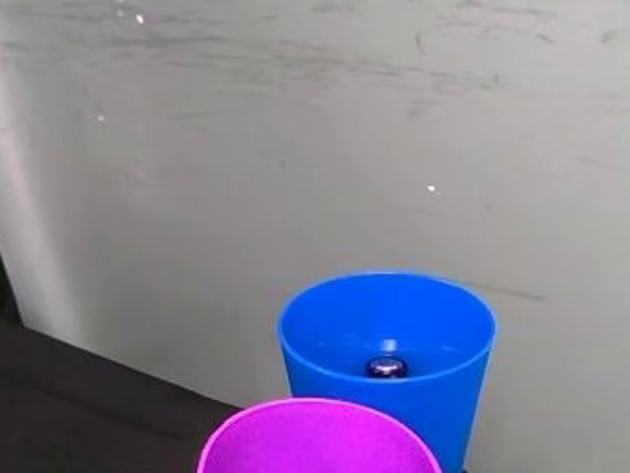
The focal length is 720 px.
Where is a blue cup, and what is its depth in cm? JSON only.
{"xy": [395, 342], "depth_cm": 25.1}
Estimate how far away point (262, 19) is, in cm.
67.5
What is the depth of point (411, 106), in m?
0.63
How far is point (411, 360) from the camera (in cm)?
25.1
